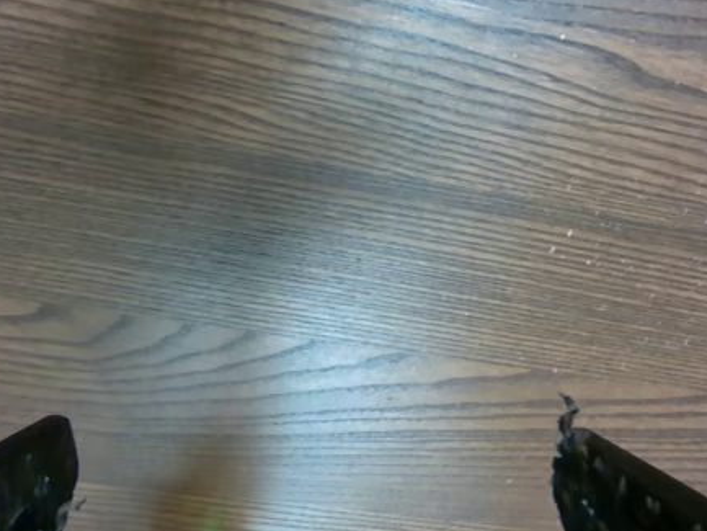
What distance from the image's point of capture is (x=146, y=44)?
205mm

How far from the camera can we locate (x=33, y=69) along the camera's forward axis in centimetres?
20.5

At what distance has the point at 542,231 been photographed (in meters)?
0.25

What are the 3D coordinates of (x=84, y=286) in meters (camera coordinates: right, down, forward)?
(-0.131, 0.010, 0.249)

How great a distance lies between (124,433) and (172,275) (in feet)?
0.35

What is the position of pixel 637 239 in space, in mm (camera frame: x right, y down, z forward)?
(135, -13, 259)

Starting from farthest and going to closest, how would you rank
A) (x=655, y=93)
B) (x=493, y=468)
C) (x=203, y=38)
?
(x=493, y=468) → (x=655, y=93) → (x=203, y=38)

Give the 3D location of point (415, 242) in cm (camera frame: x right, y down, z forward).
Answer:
(2.9, -1.1, 25.2)

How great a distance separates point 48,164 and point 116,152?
0.03 m

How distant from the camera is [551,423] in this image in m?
0.31

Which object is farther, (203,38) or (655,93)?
(655,93)

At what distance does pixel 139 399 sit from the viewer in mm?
281

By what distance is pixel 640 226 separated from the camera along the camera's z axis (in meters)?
0.26

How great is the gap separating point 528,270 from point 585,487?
0.18m

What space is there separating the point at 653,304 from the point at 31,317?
0.31 m

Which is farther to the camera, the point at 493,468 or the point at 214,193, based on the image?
the point at 493,468

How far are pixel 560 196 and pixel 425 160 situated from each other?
6.6 centimetres

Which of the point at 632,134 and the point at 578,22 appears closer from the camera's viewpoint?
the point at 578,22

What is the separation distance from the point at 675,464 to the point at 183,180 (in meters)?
0.33

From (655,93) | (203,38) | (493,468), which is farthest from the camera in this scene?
(493,468)

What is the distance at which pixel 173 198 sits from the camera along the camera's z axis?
0.766ft

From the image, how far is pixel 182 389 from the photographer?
0.28 meters

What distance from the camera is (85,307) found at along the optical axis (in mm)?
254
